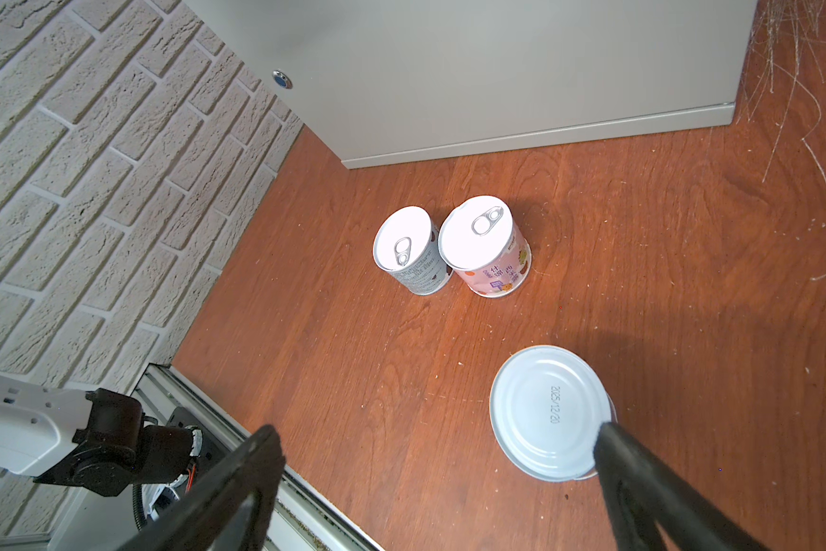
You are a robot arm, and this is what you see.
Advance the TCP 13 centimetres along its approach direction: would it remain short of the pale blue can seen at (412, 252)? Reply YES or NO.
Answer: YES
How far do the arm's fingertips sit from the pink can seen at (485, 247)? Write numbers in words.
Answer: Twenty-one centimetres
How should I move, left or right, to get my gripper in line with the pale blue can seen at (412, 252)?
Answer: Left
